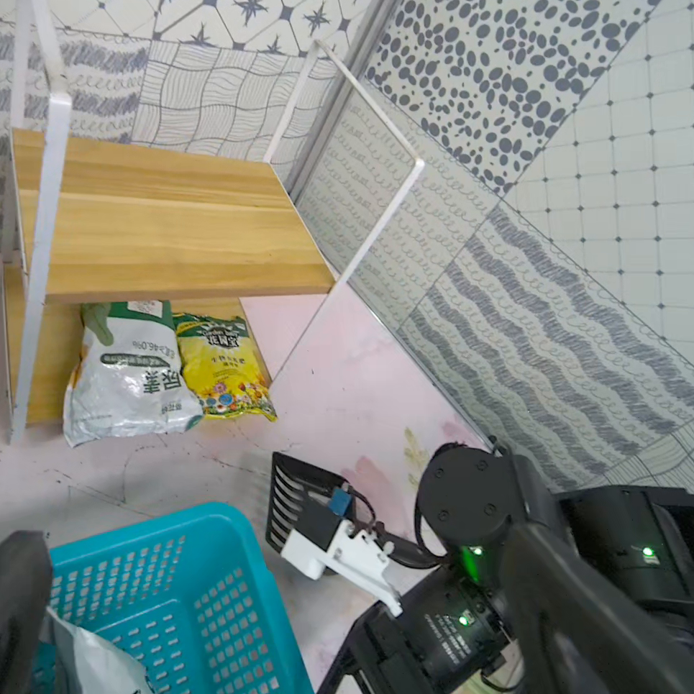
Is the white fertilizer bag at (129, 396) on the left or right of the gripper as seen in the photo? left
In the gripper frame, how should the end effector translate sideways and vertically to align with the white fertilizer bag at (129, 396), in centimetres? Go 15 cm left and 23 cm down.
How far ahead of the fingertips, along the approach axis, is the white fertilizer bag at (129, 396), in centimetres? Still 32 cm.
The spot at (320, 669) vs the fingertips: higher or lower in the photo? In the photo, the spot at (320, 669) appears lower than the fingertips.
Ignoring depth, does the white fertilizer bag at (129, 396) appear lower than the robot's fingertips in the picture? No.
